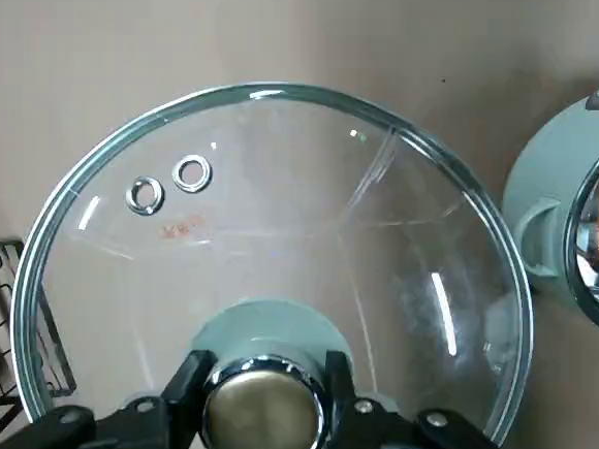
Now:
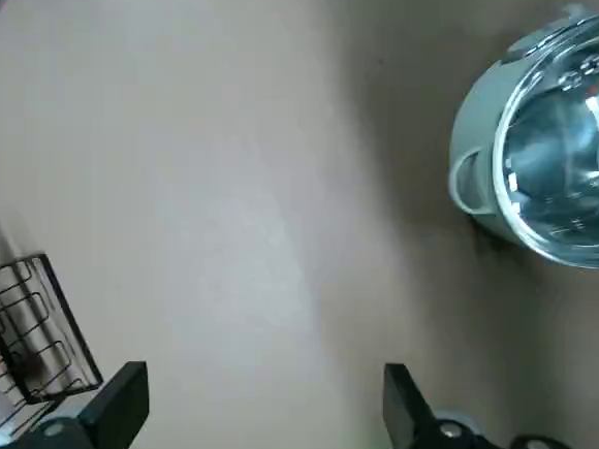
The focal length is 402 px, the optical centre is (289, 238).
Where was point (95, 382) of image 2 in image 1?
[66, 387]
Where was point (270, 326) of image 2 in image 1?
hidden
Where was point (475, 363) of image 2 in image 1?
hidden
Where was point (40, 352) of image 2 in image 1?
[5, 354]
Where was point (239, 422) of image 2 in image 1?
hidden
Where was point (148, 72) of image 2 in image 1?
[172, 50]
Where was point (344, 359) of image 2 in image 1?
hidden
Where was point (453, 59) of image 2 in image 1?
[523, 89]
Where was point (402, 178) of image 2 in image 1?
hidden
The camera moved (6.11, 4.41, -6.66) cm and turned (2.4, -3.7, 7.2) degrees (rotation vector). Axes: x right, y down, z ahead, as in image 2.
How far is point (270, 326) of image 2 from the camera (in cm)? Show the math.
Same point in image 1: hidden, so can't triangulate
Depth by eye ≈ 60.1 cm
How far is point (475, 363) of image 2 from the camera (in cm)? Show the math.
Same point in image 1: hidden, so can't triangulate
Depth by eye ≈ 59.9 cm
